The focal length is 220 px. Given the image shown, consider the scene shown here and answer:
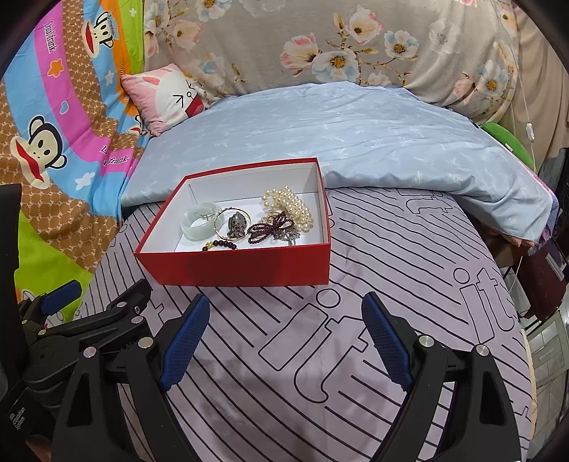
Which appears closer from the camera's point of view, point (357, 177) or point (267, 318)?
point (267, 318)

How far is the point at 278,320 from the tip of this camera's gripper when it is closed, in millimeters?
99

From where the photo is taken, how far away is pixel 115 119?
515 millimetres

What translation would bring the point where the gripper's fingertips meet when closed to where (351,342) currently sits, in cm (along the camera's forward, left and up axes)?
(5.9, -6.2, -6.2)

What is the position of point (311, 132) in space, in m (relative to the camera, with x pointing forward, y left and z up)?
(0.476, -0.060, 0.252)

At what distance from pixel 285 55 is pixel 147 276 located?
102.0cm

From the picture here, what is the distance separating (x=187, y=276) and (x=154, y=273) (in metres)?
0.050

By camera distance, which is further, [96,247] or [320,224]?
[96,247]

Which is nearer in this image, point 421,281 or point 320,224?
point 421,281

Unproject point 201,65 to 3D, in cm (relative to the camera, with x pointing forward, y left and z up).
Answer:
(76.3, 41.1, 84.6)

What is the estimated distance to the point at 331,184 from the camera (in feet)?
1.148

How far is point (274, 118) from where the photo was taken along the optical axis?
59.4 centimetres

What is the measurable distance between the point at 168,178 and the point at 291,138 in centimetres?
28.2

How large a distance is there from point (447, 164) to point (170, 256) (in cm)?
50.6

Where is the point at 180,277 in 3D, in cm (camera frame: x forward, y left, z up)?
(24.5, 12.8, -4.7)

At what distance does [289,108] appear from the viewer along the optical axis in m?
0.676

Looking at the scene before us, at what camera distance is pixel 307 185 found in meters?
0.353

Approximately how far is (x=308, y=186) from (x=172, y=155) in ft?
1.294

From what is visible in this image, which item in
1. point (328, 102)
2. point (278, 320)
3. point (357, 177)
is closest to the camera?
point (278, 320)

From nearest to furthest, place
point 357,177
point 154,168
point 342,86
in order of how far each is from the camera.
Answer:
1. point 357,177
2. point 154,168
3. point 342,86

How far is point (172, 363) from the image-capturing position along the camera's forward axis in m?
0.067

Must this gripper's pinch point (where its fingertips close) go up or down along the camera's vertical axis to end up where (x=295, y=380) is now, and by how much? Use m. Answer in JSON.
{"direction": "down", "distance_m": 0.093}

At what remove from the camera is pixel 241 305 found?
234 millimetres

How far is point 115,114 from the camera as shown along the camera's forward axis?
526 millimetres

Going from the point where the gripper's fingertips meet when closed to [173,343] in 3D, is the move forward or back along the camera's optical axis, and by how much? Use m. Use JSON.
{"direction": "back", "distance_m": 0.056}

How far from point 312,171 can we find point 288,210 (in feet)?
0.271

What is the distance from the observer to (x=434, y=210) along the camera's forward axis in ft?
0.966
